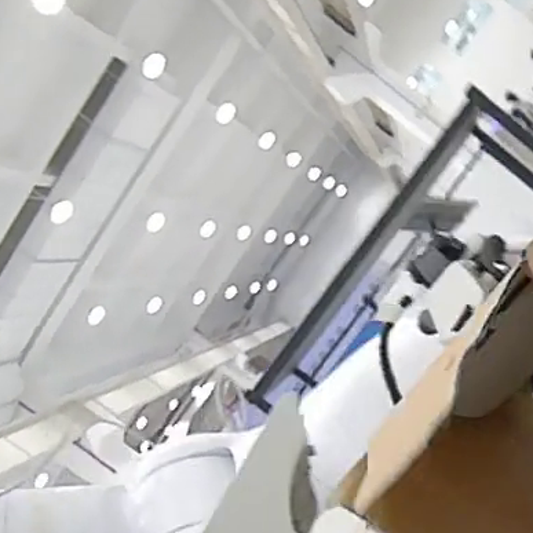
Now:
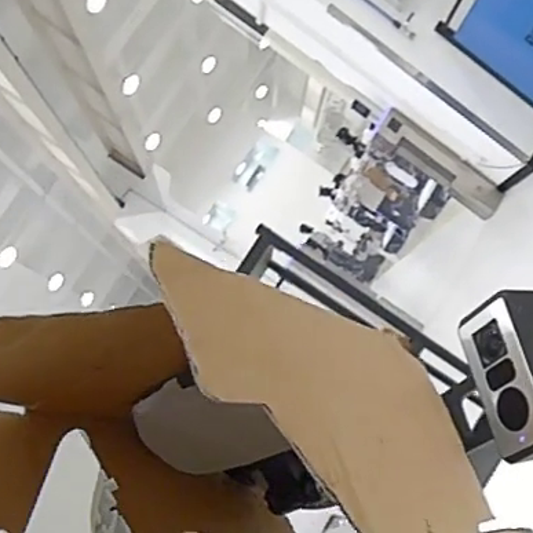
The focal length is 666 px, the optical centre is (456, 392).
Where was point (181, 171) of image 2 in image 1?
[391, 29]
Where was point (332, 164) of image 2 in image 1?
out of view
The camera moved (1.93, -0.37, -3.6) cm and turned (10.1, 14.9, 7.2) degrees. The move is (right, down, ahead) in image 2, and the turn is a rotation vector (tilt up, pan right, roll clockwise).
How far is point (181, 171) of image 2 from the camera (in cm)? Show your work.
Same point in image 1: (391, 29)
Lens distortion: too large to triangulate
Depth ≈ 557.9 cm
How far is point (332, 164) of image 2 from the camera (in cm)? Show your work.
Same point in image 1: out of view, so can't triangulate
Depth ≈ 539.9 cm
